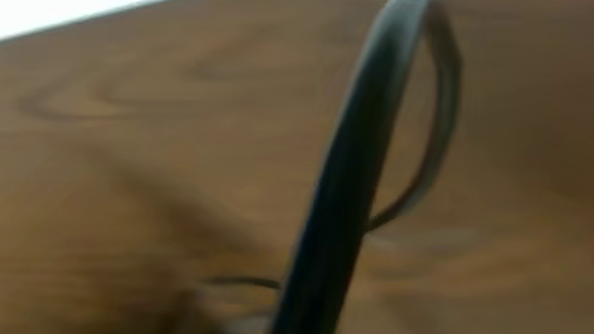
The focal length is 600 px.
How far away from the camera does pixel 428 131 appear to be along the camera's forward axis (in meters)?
0.54

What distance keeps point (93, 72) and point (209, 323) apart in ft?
1.02

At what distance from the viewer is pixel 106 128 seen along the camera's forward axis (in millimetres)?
597

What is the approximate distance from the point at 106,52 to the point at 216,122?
0.548 feet

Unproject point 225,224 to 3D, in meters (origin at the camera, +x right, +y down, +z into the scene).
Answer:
(-0.064, 0.051, 0.528)

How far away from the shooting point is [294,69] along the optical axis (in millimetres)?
586

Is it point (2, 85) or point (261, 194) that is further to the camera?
point (2, 85)

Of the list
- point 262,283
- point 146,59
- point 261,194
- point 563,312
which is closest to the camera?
point 563,312

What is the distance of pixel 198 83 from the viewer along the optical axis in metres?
0.60

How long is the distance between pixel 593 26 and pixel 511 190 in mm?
161

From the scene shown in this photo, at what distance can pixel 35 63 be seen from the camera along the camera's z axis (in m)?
0.65

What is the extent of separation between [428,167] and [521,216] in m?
0.08

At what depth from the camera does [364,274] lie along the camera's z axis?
489 mm

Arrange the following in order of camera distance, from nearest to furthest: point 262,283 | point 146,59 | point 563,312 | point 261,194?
1. point 563,312
2. point 262,283
3. point 261,194
4. point 146,59

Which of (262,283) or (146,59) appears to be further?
(146,59)

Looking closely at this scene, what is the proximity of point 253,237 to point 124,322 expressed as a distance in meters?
0.14

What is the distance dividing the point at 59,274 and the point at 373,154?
0.52 meters

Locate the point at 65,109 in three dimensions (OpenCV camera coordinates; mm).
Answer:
(-247, -62, 616)

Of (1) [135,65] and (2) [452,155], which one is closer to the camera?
(2) [452,155]

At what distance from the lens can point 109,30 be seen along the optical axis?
2.136 ft

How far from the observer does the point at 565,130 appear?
51.6 cm

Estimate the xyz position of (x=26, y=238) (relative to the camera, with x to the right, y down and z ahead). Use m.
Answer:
(-0.267, 0.070, 0.556)

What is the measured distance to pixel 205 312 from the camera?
49.5cm
